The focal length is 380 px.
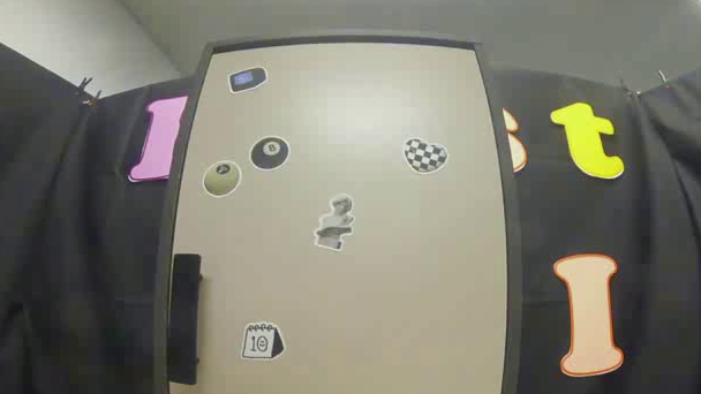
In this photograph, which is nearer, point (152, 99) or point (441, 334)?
point (441, 334)

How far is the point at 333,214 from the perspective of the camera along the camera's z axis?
376 millimetres

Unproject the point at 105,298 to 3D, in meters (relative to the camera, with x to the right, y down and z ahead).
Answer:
(-0.604, 0.246, 0.759)

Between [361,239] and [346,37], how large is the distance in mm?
318

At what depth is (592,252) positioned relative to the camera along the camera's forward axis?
0.71m

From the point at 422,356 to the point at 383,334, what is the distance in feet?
0.15

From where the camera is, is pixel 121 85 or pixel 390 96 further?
pixel 121 85

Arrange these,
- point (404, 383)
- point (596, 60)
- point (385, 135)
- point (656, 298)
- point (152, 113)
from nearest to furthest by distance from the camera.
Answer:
point (404, 383) < point (385, 135) < point (656, 298) < point (152, 113) < point (596, 60)

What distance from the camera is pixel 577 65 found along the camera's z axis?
1.53 metres

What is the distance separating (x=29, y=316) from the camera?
2.439 feet

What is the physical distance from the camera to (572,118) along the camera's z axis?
84.2 centimetres

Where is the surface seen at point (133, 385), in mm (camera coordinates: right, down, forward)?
(-517, 467, 669)

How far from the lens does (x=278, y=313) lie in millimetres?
343

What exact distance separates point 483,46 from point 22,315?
1.25 meters

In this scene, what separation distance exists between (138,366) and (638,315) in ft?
3.83

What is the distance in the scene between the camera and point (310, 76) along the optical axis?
447 millimetres

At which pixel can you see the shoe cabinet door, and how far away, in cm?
(338, 330), 33.5 cm

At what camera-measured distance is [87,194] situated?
2.923ft
